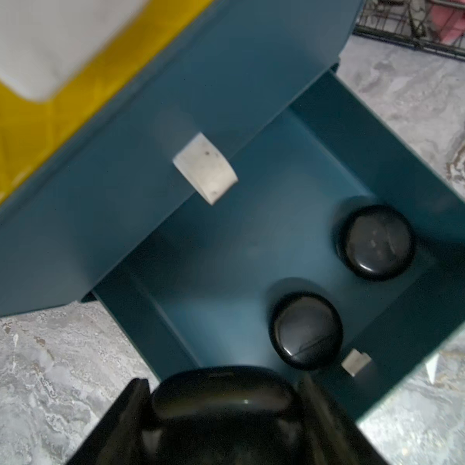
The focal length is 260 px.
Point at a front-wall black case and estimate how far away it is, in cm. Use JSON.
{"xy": [306, 329], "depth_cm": 17.3}
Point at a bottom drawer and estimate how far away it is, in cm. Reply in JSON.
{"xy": [440, 306], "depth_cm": 14.5}
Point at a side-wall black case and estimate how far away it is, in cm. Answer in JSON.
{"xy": [377, 241], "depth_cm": 17.4}
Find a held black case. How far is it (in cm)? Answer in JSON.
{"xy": [219, 393], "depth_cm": 6.7}
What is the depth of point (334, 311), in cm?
17.6
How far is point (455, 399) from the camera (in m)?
0.175
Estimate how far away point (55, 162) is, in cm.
6.0
